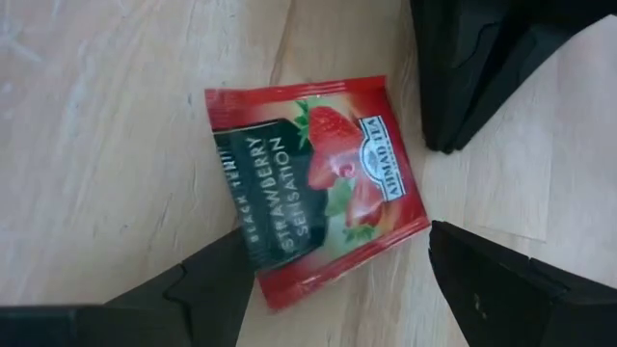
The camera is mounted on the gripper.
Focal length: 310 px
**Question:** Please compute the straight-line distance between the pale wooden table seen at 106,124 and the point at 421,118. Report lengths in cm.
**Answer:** 10.6 cm

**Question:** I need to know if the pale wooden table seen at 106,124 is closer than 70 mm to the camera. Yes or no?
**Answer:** no

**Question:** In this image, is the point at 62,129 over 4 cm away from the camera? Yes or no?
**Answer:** yes

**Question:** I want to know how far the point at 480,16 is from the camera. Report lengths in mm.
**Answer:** 104 mm

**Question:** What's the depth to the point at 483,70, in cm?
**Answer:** 11.1 cm

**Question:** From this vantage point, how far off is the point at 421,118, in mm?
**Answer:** 118 mm

